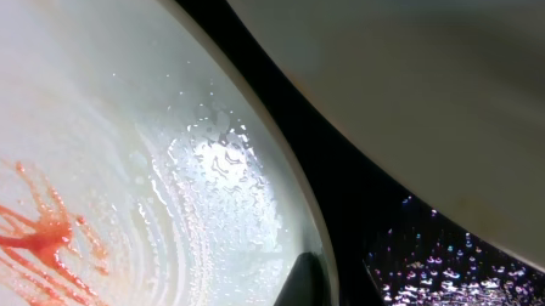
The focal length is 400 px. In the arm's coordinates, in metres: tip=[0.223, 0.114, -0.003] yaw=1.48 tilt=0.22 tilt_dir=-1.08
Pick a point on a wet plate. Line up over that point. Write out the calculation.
Wet plate: at (125, 217)
Going straight down, the gripper lands at: (320, 272)
Error right in the picture ≈ -0.053 m
Error up in the picture ≈ 0.006 m
Picture right, in the arm's axes = (cos(yaw), sin(yaw)) = (cos(1.48), sin(1.48)) = (0.091, 0.996)
Picture up, in the arm's axes = (-sin(yaw), cos(yaw)) = (-0.996, 0.091)
Move = error right · picture right + error up · picture up = -0.053 · (0.091, 0.996) + 0.006 · (-0.996, 0.091) = (-0.011, -0.052) m
New position = tip + move = (0.223, 0.114) + (-0.011, -0.052) = (0.212, 0.062) m
Length of the move = √((-0.011)² + (-0.052)²) = 0.053 m
Lined up before the move (within 0.02 m)? 0.053 ≥ 0.02, so no
